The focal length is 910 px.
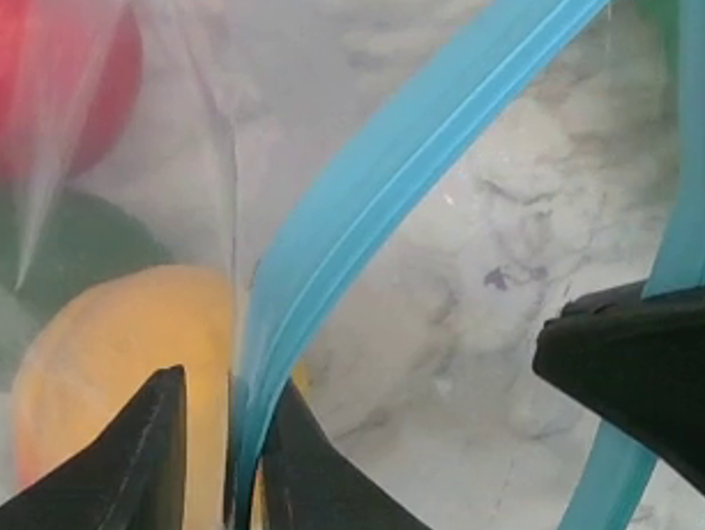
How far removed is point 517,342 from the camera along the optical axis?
352 mm

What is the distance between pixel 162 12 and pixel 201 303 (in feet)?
0.457

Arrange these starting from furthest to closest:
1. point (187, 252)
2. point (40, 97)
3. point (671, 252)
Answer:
point (187, 252) → point (40, 97) → point (671, 252)

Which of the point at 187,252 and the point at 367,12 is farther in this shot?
the point at 367,12

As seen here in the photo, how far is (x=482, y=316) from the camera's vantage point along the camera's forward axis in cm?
35.1

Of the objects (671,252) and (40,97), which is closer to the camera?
(671,252)

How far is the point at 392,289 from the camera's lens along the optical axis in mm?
346

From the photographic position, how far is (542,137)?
1.190 ft

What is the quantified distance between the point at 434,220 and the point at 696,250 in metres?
0.195

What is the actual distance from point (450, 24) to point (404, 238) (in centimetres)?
8.7

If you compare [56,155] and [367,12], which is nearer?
[56,155]

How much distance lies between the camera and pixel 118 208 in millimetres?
329

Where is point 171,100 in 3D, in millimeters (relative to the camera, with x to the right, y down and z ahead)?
(-69, -62, 338)

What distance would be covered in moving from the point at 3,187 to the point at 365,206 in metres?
0.235

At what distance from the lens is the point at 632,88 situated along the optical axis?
0.371m

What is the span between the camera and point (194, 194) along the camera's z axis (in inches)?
13.23

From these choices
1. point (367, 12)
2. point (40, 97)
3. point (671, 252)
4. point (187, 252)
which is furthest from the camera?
point (367, 12)

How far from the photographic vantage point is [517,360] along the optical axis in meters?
0.352

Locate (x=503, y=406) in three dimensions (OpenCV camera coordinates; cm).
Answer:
(5.6, 5.4, 34.9)

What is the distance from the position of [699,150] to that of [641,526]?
0.240 metres

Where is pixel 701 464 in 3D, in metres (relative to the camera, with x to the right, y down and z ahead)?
(0.061, 0.035, 0.165)

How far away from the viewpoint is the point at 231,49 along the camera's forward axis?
1.132 ft
